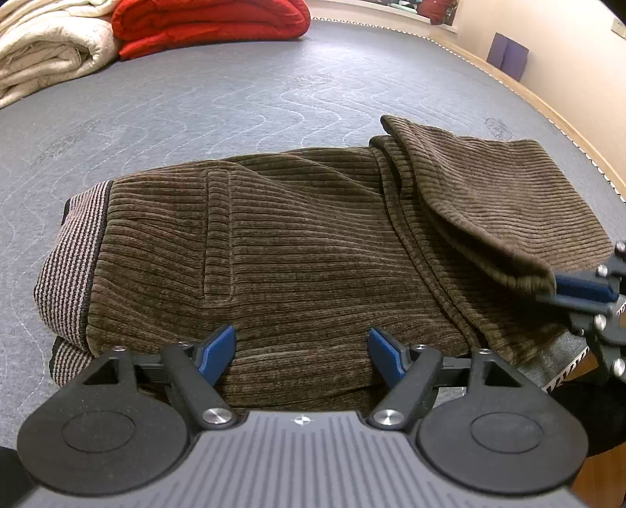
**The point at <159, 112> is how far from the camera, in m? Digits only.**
0.359

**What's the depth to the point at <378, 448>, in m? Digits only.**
0.052

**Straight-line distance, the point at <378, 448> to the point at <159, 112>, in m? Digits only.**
0.476

